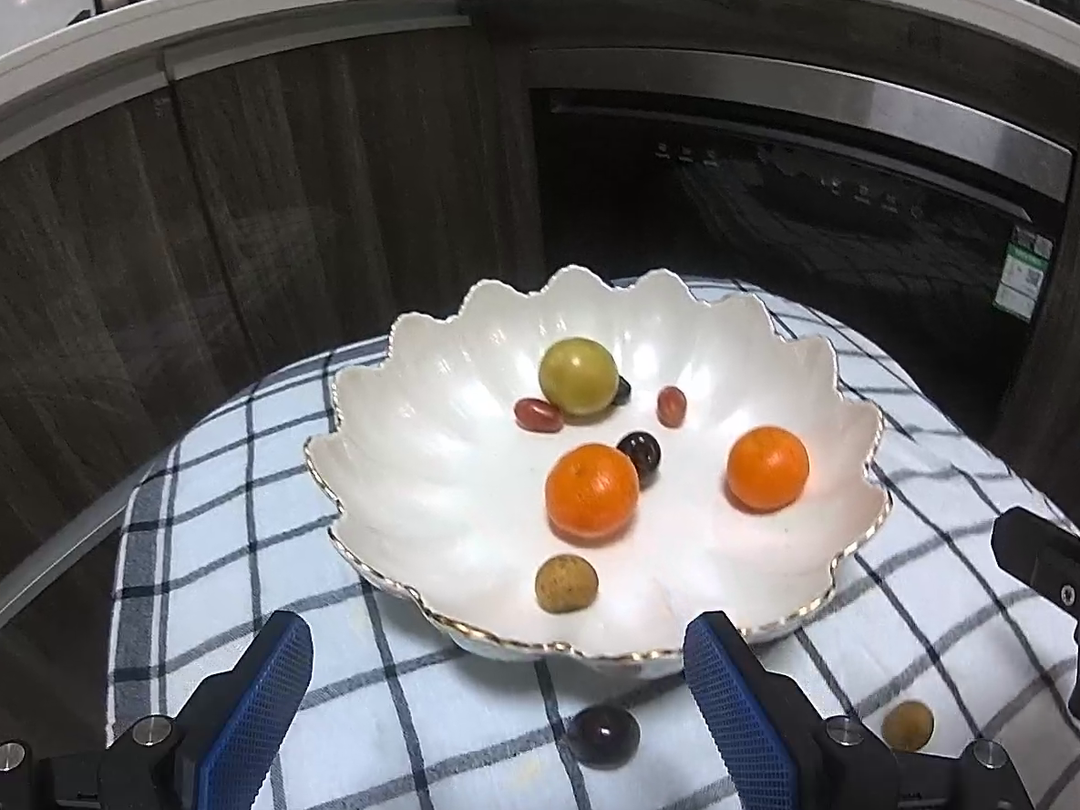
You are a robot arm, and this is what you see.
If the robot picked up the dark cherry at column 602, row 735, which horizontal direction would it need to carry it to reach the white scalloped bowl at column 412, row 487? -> left
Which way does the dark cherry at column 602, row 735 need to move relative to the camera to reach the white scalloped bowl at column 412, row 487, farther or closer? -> farther
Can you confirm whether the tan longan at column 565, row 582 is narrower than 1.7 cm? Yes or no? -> no
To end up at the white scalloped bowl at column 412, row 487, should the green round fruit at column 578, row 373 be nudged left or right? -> left
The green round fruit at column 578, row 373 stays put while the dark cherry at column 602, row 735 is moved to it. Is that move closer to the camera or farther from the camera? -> farther
